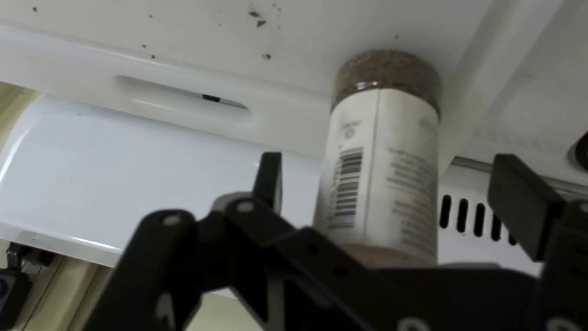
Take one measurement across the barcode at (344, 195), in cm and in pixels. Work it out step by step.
Physical span ~ 2.8 cm
Edge pixels: (340, 228), (350, 149)
Span in the image = sqrt((350 - 340)**2 + (228 - 149)**2) = 80 px
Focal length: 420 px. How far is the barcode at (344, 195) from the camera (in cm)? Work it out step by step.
Depth = focal length * physical span / span in the image = 420 * 2.8 / 80 = 14.7 cm
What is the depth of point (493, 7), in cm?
14.4
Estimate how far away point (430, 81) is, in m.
0.164
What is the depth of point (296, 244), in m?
0.093
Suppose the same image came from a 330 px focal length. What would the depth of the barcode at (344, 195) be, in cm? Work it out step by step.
Depth = focal length * physical span / span in the image = 330 * 2.8 / 80 = 11.5 cm
